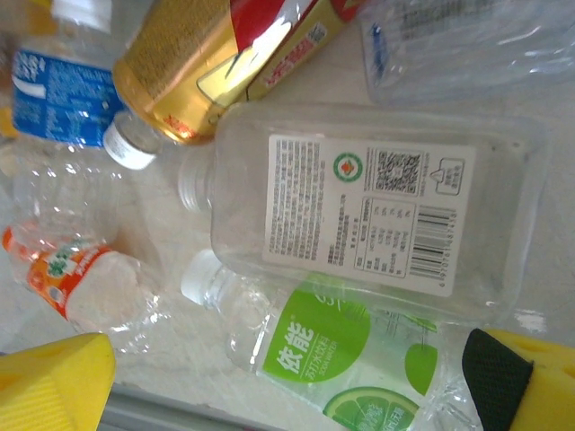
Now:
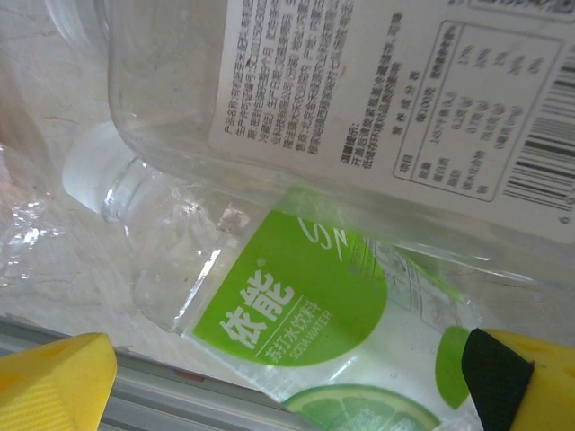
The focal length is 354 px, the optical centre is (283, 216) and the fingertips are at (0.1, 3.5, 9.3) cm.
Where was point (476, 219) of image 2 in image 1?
[399, 288]
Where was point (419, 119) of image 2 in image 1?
[362, 240]
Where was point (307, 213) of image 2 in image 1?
[318, 290]
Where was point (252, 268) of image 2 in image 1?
[289, 320]
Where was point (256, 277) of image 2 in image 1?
[291, 326]
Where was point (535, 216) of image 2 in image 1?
[428, 284]
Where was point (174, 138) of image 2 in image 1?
[244, 256]
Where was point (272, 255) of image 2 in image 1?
[298, 312]
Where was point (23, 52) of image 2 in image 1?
[151, 205]
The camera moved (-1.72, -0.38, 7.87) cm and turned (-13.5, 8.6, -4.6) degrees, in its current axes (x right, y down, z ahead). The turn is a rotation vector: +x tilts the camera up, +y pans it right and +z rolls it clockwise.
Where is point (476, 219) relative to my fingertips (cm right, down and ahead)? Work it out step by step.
Match in image 1: (399, 288)
Lens distortion: small
With the camera's turn undone = (399, 288) rotated by (13.5, -8.6, 4.6) degrees = (338, 209)
Parallax in x = 338 - 476 = -138 px
Pixels from centre = 338 - 283 = 55 px
Depth = (focal length × move right - pixels from centre × move ahead) / parallax = (354 × (-1.72) - 55 × 7.87) / (-138) = (-608.88 - 432.85) / (-138) = -1041.73 / (-138) = 7.5 cm
Right of the camera = (x - centre x) × depth / focal length = (476 - 283) × 7.5 / 354 = 4.1 cm
Down from the camera = (y - centre y) × depth / focal length = (219 - 216) × 7.5 / 354 = 0.1 cm
Offset = (right, down, depth) - fingertips = (4.1, 0.1, 7.5) - (0.1, 3.5, 9.3) = (4.0, -3.4, -1.8) cm
Would the fingertips close on that exact spot? no
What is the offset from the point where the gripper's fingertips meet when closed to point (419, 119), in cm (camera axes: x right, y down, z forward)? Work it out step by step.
Match in image 1: (362, 240)
Lens distortion: small
With the camera's turn undone = (362, 240) rotated by (13.5, -8.6, 4.6) degrees = (309, 160)
Parallax in x = 309 - 419 = -110 px
Pixels from centre = 309 - 283 = 26 px
Depth = (focal length × move right - pixels from centre × move ahead) / parallax = (354 × (-1.72) - 26 × 7.87) / (-110) = (-608.88 - 204.62) / (-110) = -813.5 / (-110) = 7.4 cm
Right of the camera = (x - centre x) × depth / focal length = (419 - 283) × 7.4 / 354 = 2.8 cm
Down from the camera = (y - centre y) × depth / focal length = (119 - 216) × 7.4 / 354 = -2.0 cm
Offset = (right, down, depth) - fingertips = (2.8, -2.0, 7.4) - (0.1, 3.5, 9.3) = (2.7, -5.5, -1.9) cm
Would the fingertips close on that exact spot? no
